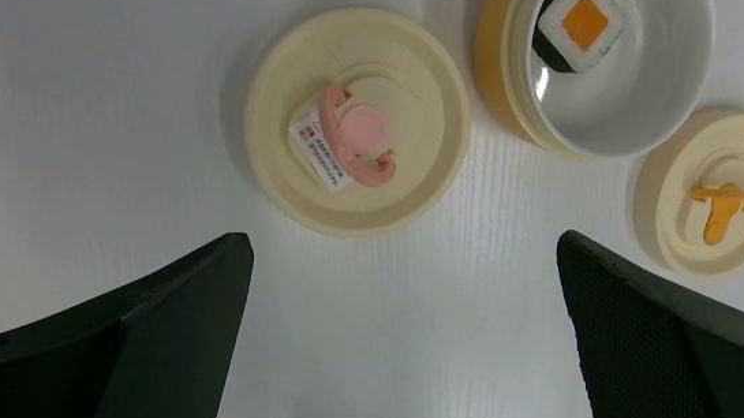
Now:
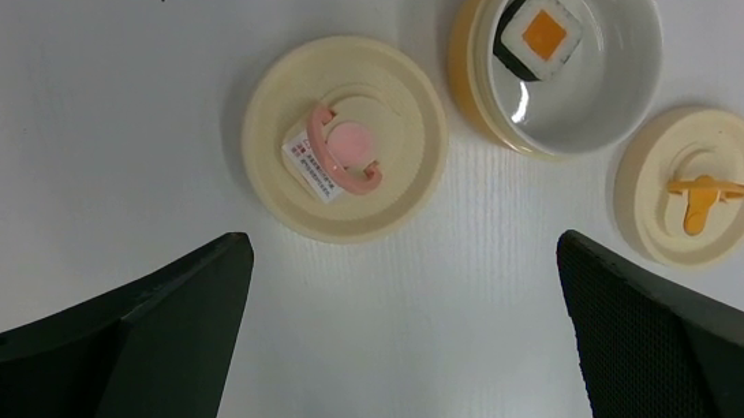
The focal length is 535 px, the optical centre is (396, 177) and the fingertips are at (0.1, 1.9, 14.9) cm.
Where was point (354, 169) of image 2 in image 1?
[367, 158]
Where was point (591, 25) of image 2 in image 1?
[633, 16]
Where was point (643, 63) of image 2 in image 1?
[686, 62]
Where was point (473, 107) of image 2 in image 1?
[501, 96]
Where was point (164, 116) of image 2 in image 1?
[156, 87]
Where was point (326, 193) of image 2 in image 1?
[334, 182]
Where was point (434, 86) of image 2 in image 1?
[459, 70]
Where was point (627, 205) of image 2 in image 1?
[648, 211]
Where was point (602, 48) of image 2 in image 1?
[641, 42]
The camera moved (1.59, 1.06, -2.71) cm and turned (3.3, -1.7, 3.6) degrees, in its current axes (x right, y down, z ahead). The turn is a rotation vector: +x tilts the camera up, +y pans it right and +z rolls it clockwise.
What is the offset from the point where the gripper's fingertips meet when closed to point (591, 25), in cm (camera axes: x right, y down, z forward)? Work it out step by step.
In image 1: (633, 16)
Lens distortion: small
Without the rotation = (633, 16) rotated by (-3.3, 1.7, -3.6) degrees = (639, 32)
Disparity in x = 639 − 591 = 48 px
Pixels from centre = 639 − 396 = 243 px
Depth = (focal length × move right − pixels from centre × move ahead) / disparity = (535 × 1.59 − 243 × (-2.71)) / 48 = (850.65 − (-658.53)) / 48 = 1509.18 / 48 = 31.4 cm
Right of the camera = (x − centre x) × depth / focal length = (591 − 396) × 31.4 / 535 = 11.4 cm
Down from the camera = (y − centre y) × depth / focal length = (25 − 177) × 31.4 / 535 = -8.9 cm
From the fingertips = (right, down, depth) − fingertips = (11.4, -8.9, 31.4) − (0.1, 1.9, 14.9) = (11.3, -10.8, 16.5) cm
Between the fingers? no
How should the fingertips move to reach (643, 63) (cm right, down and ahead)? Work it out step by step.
In image 1: (686, 62)
Lens distortion: small
Without the rotation = (686, 62) rotated by (-3.3, 1.7, -3.6) degrees = (696, 74)
Disparity in x = 696 − 643 = 53 px
Pixels from centre = 696 − 396 = 300 px
Depth = (focal length × move right − pixels from centre × move ahead) / disparity = (535 × 1.59 − 300 × (-2.71)) / 53 = (850.65 − (-813)) / 53 = 1663.65 / 53 = 31.4 cm
Right of the camera ≈ 14.6 cm
Down from the camera ≈ -6.7 cm
From the fingertips = (right, down, depth) − fingertips = (14.6, -6.7, 31.4) − (0.1, 1.9, 14.9) = (14.5, -8.6, 16.5) cm
Between the fingers? no
